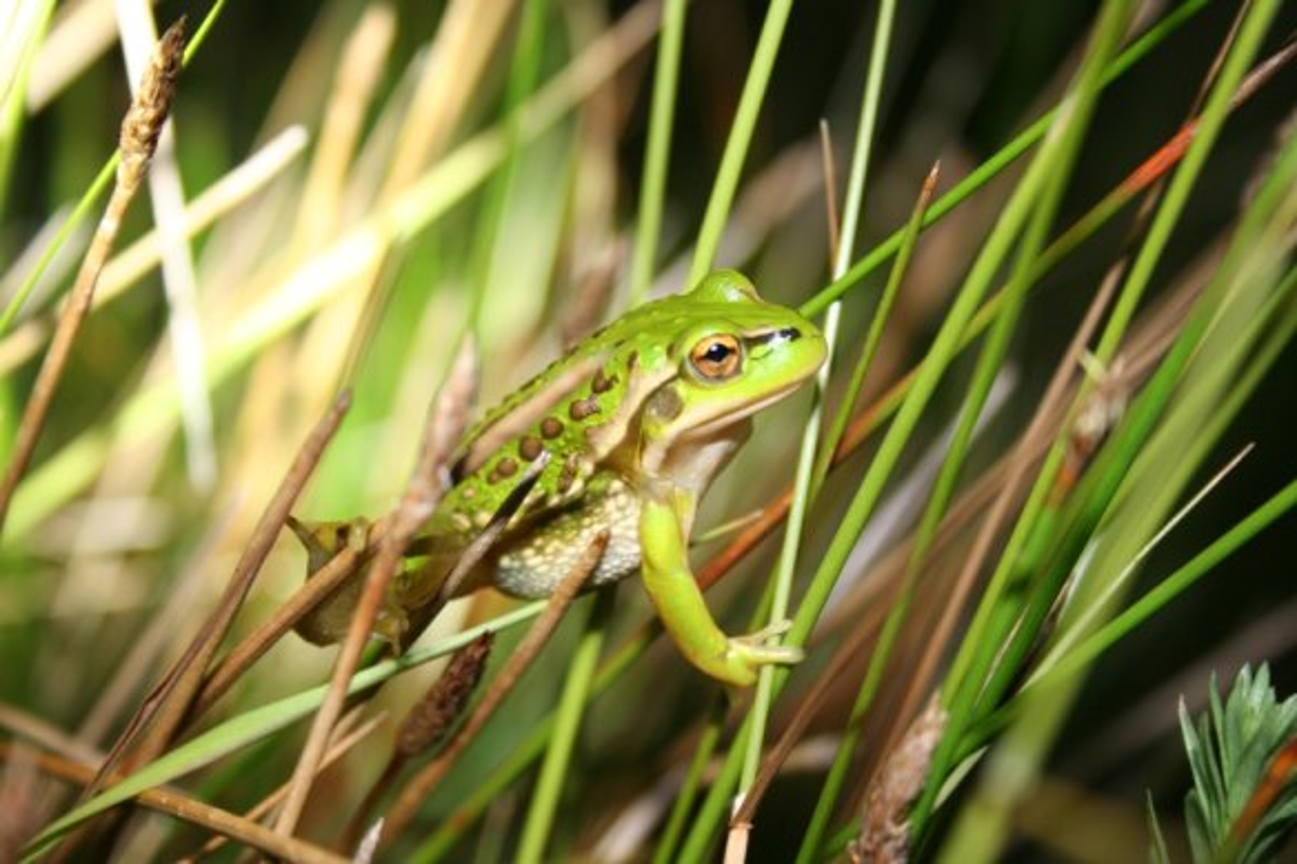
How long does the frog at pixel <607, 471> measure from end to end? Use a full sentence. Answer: The real-world length of the frog at pixel <607, 471> comes to approximately 6.4 centimetres.
